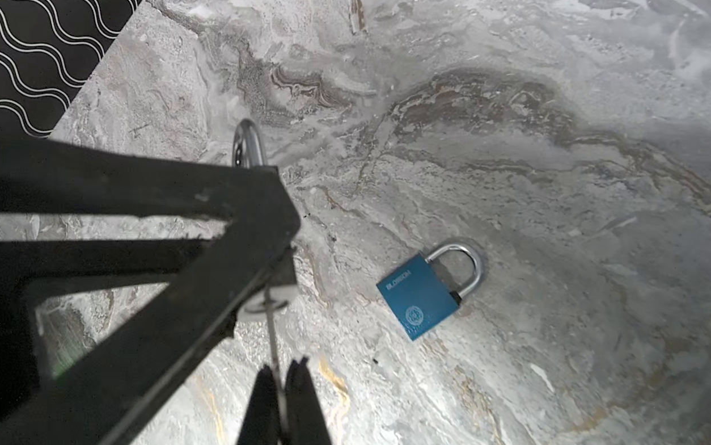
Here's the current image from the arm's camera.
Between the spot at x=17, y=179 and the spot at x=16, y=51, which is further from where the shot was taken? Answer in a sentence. That's the spot at x=16, y=51.
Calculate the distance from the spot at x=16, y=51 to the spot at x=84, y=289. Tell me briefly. About 48.0 cm apart.
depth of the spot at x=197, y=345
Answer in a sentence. It's about 6.6 cm away.
